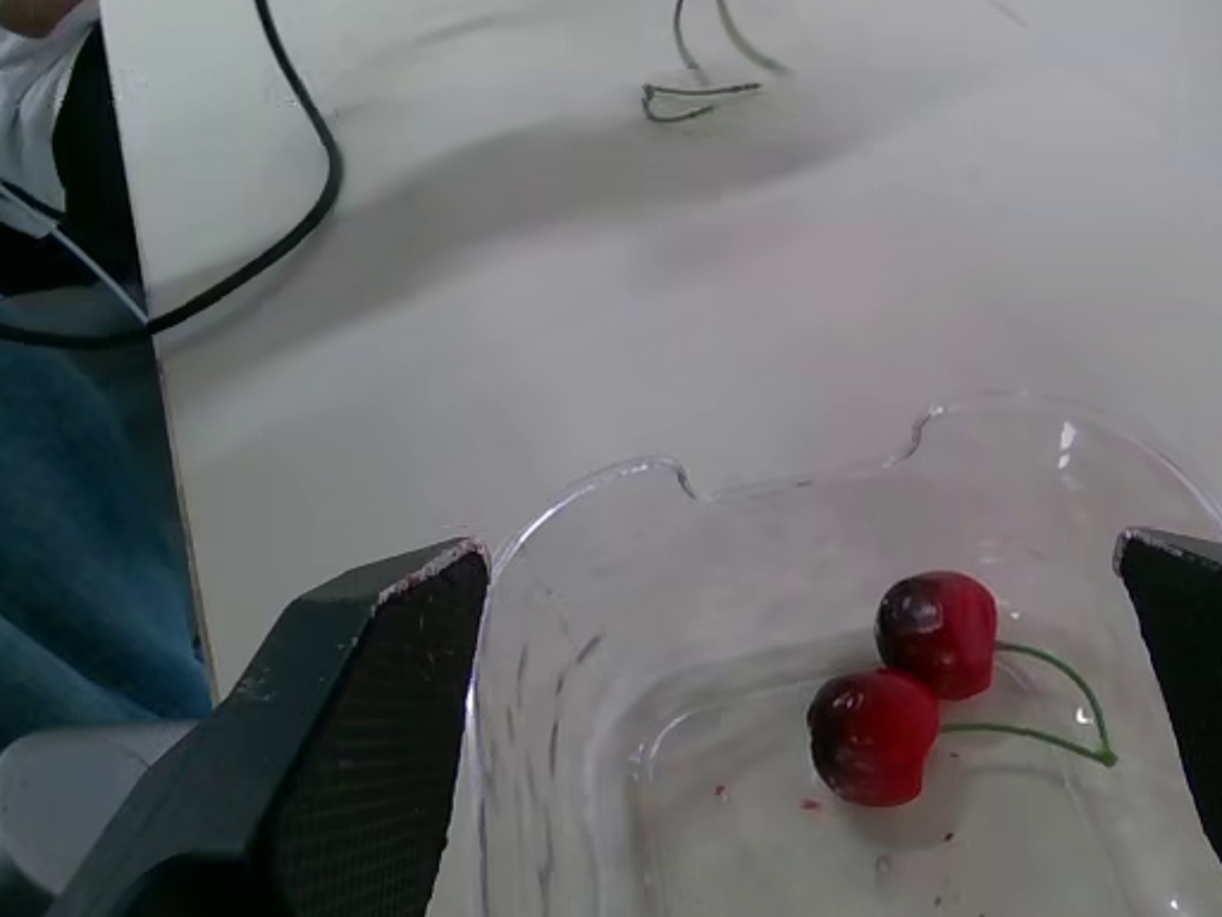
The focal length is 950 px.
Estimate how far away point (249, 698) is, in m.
0.07
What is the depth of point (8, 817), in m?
0.35
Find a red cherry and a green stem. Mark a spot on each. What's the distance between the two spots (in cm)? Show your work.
Red cherry: at (936, 622), depth ≈ 22.7 cm
Green stem: at (1099, 753), depth ≈ 22.3 cm
Offset in the image plane ≈ 4.9 cm
Depth offset = 22.7 - 22.3 = 0.4 cm
Distance = sqrt(offset in the image plane^2 + depth offset^2) = sqrt(4.9^2 + 0.4^2) = 4.9 cm
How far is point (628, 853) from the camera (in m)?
0.22
